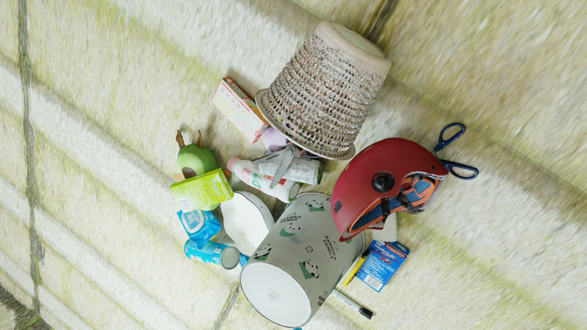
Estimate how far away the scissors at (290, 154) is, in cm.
95.3
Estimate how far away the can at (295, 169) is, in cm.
99.8
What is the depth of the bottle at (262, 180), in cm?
106.9
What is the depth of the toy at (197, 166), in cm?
115.9
